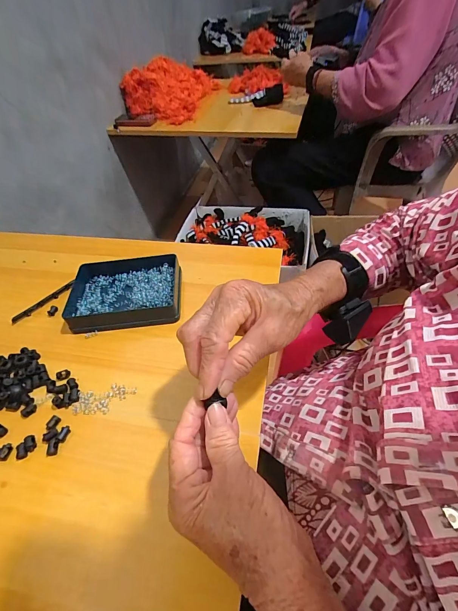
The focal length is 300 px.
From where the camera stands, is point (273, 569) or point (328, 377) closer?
point (273, 569)

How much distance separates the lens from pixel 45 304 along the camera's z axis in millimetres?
442

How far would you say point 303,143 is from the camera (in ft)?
3.13

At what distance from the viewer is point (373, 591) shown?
0.20 m

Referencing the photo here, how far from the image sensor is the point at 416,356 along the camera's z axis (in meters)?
0.22

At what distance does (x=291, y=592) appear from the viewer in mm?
165

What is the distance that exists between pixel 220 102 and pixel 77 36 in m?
0.47

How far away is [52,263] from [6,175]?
0.30 meters

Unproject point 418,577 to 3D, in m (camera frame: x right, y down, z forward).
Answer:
(0.121, 0.173, 0.193)

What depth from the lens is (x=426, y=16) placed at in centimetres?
65.7

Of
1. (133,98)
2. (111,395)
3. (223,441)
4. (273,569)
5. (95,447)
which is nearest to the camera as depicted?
(273,569)

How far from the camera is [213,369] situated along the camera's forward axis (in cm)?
22.5

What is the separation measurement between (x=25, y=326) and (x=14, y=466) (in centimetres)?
19.2

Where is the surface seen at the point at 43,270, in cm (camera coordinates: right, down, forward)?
(-30.7, -5.8, 50.3)

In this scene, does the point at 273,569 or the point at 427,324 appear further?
the point at 427,324

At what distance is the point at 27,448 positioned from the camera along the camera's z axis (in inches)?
11.99

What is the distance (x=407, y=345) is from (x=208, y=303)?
159mm

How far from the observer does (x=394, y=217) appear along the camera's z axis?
1.179 feet

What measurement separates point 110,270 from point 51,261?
13.2cm

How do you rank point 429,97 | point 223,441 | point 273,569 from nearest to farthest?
1. point 273,569
2. point 223,441
3. point 429,97

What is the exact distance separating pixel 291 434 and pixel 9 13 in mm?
874

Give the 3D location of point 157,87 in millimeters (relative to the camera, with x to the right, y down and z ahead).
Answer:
(-234, -709, 985)
